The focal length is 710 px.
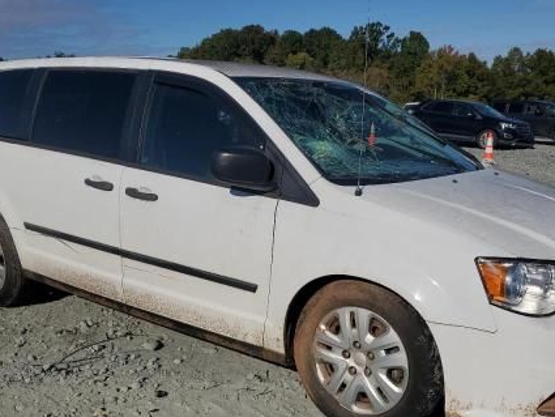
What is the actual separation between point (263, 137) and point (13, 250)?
2.28 m

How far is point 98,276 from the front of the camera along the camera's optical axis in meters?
4.38

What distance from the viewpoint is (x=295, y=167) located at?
3523mm

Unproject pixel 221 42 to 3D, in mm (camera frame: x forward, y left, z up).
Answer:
(60025, 4706, 13885)

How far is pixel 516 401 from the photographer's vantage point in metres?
2.94

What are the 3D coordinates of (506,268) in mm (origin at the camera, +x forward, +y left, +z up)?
(2954, -962, -253)

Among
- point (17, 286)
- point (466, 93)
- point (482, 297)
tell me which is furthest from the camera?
point (466, 93)

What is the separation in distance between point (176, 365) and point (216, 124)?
1.45m

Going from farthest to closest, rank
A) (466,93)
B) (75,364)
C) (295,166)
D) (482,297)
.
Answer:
(466,93) → (75,364) → (295,166) → (482,297)

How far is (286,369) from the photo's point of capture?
4.16m

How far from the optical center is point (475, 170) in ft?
14.2

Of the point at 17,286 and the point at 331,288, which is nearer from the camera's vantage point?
the point at 331,288

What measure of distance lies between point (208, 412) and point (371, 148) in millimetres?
1716

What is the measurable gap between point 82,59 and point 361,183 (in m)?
2.33

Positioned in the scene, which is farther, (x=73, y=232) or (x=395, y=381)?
(x=73, y=232)

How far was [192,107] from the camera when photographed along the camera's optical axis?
13.2 feet

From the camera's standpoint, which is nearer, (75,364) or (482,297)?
(482,297)

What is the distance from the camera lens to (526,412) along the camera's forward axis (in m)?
2.94

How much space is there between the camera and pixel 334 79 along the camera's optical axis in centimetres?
479

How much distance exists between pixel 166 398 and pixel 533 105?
1018 inches

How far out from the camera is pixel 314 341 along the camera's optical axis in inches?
135

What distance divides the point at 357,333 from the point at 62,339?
2.27 meters

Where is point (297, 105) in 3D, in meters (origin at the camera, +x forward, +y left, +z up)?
(4.02, -0.11, 0.58)
